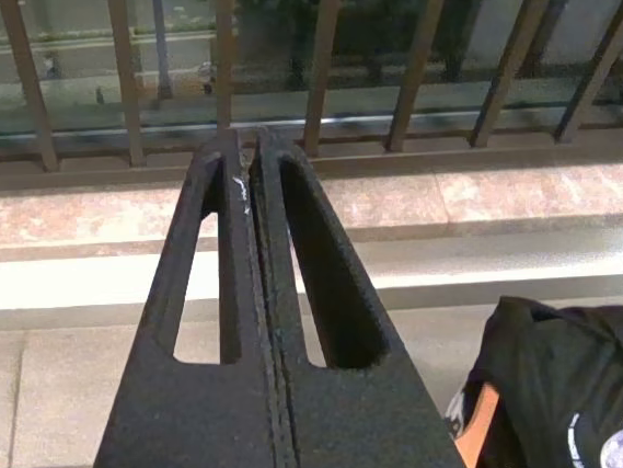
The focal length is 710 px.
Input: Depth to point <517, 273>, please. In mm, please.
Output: Looks like 1247 mm.
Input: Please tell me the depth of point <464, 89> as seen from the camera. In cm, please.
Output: The camera is 102.8 cm from point <464, 89>.
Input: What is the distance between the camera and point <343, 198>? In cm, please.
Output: Depth: 106.0 cm.
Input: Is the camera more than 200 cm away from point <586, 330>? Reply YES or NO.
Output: NO
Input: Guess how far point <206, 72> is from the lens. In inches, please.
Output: It's about 35.9 in away.
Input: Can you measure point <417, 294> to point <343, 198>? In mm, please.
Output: That's roughly 270 mm.
